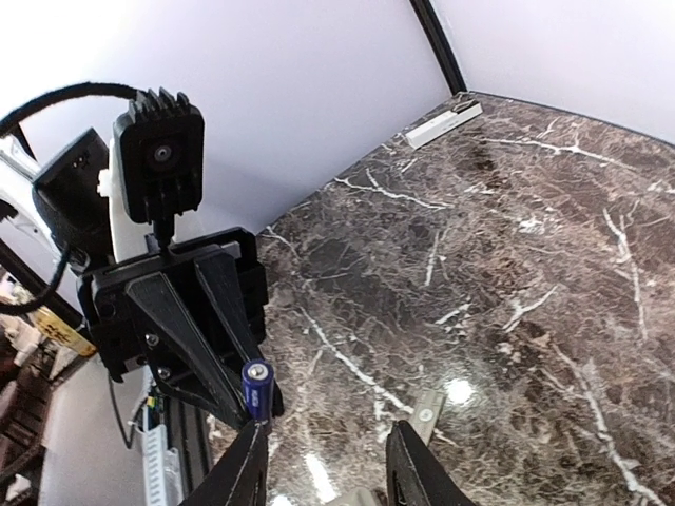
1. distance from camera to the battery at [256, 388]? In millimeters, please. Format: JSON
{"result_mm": 115}
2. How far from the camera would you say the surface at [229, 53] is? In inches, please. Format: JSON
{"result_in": 22.6}
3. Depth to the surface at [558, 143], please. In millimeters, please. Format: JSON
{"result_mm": 438}
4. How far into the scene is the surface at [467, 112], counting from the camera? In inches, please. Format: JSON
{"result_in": 23.5}
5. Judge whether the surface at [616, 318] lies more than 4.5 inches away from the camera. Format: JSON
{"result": true}
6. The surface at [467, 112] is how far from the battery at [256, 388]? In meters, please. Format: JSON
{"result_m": 0.636}
